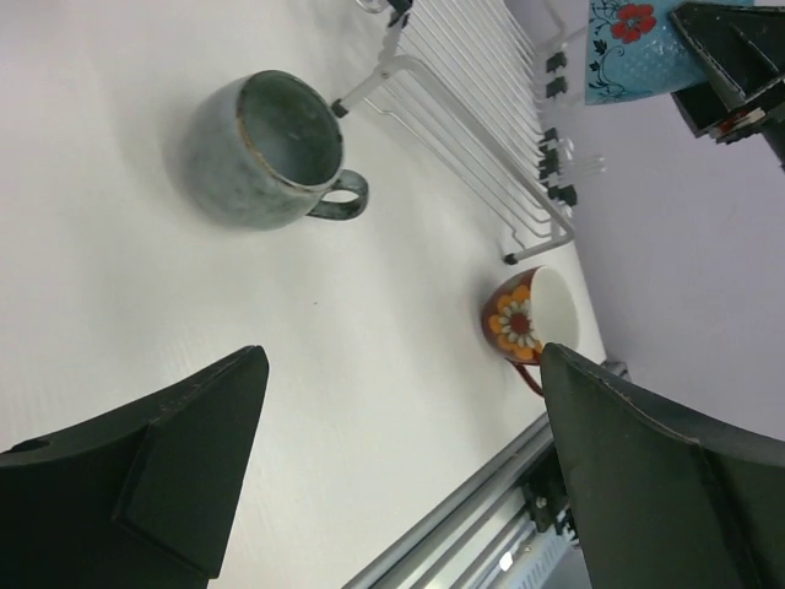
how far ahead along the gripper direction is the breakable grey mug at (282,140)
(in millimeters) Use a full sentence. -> Projected onto the approach axis, the distance from the fingertips to the breakable grey mug at (282,140) comes to 222 mm.
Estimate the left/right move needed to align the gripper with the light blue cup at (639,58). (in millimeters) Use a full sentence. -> The side offset from the fingertips to the light blue cup at (639,58) works out to 169 mm to the right.
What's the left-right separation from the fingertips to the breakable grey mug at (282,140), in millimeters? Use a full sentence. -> For the fingers to line up with the breakable grey mug at (282,140), the hand should shift 86 mm to the left.
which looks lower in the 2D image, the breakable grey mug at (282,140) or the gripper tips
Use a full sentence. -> In the 2D image, the gripper tips appear lower than the breakable grey mug at (282,140).
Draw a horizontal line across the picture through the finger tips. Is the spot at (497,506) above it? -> No.
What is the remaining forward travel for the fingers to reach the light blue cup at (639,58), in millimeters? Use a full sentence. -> In the pointing direction, the distance still to close between the jaws and the light blue cup at (639,58) is 268 mm.
